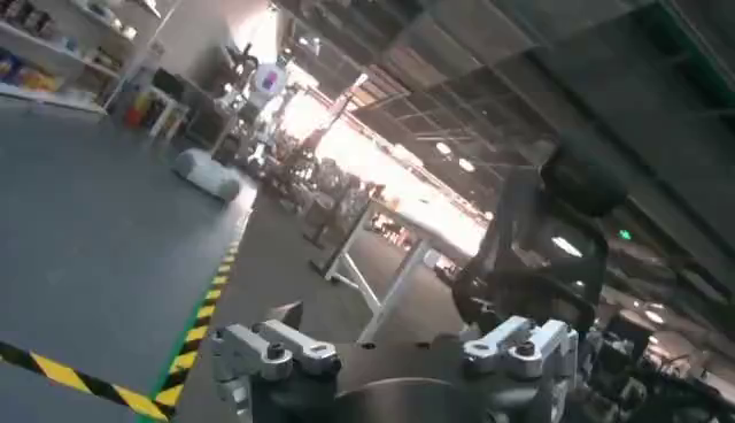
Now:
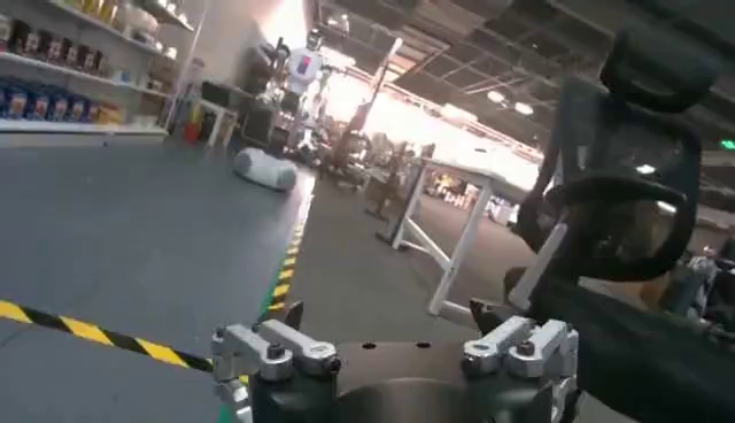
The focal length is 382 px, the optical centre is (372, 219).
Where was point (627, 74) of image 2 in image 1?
[562, 175]
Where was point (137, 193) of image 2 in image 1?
[59, 177]
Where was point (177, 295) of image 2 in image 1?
[91, 304]
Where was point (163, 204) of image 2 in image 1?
[89, 194]
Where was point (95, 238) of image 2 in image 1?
[1, 224]
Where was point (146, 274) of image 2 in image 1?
[58, 274]
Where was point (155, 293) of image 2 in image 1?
[65, 299]
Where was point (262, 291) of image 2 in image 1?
[185, 311]
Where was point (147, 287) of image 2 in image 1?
[57, 291]
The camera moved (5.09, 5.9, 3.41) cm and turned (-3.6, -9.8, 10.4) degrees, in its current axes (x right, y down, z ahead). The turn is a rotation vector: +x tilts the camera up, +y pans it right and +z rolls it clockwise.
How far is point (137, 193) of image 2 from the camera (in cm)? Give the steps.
Match in image 1: (59, 177)
Lens distortion: small
Corrected for the turn = (59, 177) rotated by (3.6, 9.8, -10.4) degrees = (150, 204)
Parallax in x = 150 - 137 = 13 px
Pixels from centre = 150 - 372 = -222 px
Depth = (focal length · move right - pixels from centre · move ahead) / parallax = (382 · 5.09 - (-222) · 3.41) / 13 = (1944.38 - (-757.02)) / 13 = 2701.4 / 13 = 207.8 cm
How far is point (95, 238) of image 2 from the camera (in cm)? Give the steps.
Match in image 1: (1, 224)
Lens distortion: small
Corrected for the turn = (1, 224) rotated by (3.6, 9.8, -10.4) degrees = (115, 254)
Parallax in x = 115 - 95 = 20 px
Pixels from centre = 115 - 372 = -257 px
Depth = (focal length · move right - pixels from centre · move ahead) / parallax = (382 · 5.09 - (-257) · 3.41) / 20 = (1944.38 - (-876.37)) / 20 = 2820.75 / 20 = 141.0 cm
